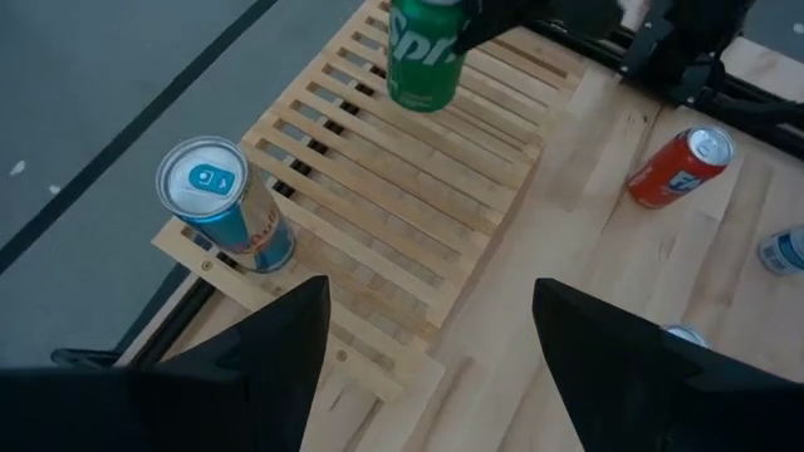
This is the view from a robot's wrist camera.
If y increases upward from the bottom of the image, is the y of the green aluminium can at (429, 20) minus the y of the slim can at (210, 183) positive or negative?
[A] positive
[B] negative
A
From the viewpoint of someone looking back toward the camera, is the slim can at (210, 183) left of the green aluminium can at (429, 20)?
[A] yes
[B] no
B
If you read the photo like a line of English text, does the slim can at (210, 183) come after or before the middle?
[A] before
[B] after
A
